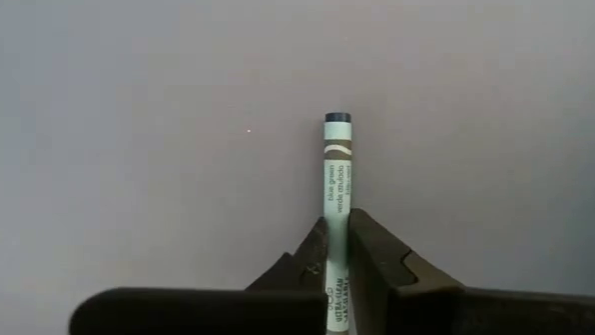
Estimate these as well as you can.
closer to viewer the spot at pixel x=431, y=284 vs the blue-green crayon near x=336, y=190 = The spot at pixel x=431, y=284
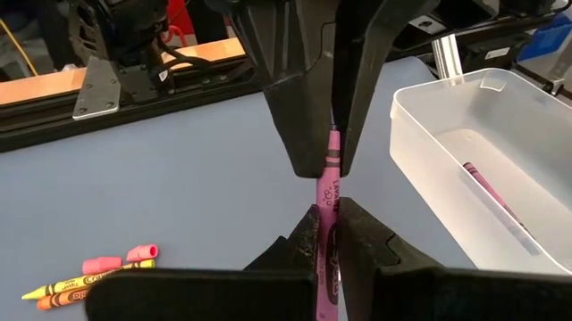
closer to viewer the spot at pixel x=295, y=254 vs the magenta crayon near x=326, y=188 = The spot at pixel x=295, y=254
